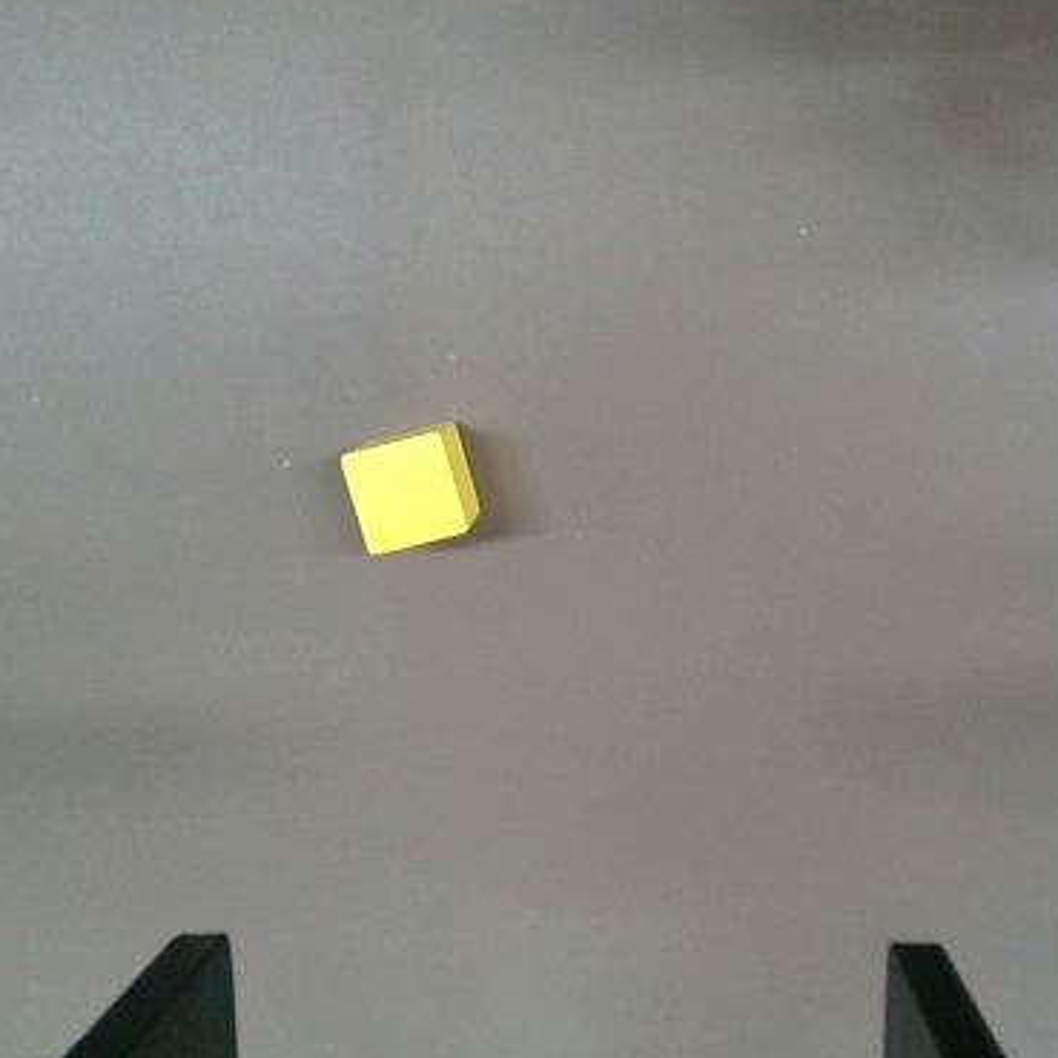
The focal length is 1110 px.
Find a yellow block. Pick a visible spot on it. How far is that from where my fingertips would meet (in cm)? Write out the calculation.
Where the fingertips would meet: pixel (570, 970), depth ≈ 16.4 cm
Yellow block: pixel (411, 483), depth ≈ 51.5 cm
Forward = object depth - fingertip depth = 51.5 - 16.4 = 35.1 cm
Right of the fingertips ≈ -9.7 cm
Down from the fingertips ≈ -9.8 cm
Straight-line distance = sqrt(forward^2 + right^2 + down^2) = sqrt(35.1^2 + (-9.7)^2 + (-9.8)^2) = 37.7 cm
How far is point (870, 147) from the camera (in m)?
0.52
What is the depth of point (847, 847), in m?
0.61
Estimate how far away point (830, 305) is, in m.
0.54
